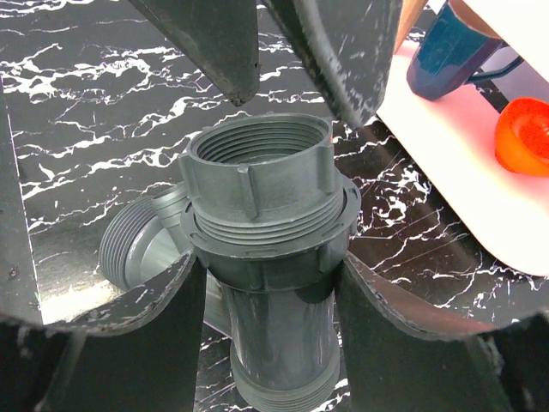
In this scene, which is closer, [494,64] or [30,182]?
[30,182]

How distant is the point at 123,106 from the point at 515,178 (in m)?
0.50

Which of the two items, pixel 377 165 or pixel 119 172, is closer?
pixel 119 172

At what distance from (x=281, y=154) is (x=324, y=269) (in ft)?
0.16

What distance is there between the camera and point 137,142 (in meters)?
0.37

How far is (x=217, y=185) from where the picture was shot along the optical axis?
10.3 centimetres

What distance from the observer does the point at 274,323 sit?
13.0 cm

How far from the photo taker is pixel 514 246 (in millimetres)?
397

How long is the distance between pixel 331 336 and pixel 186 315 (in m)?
0.08

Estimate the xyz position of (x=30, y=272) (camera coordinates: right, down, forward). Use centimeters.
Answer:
(-22.1, 5.6, 29.7)

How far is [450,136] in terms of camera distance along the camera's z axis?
1.465 feet

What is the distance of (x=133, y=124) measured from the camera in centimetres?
38.3

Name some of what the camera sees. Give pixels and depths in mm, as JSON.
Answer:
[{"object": "blue cup", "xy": [446, 51], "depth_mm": 400}, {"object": "threaded side branch", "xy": [137, 245], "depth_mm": 169}]

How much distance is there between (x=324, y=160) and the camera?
0.351 ft

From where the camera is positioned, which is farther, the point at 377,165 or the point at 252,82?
the point at 377,165

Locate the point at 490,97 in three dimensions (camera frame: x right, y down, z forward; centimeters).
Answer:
(35.1, -18.5, 54.9)

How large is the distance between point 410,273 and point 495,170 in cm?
19.3

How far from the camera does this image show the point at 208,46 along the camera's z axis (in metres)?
0.13
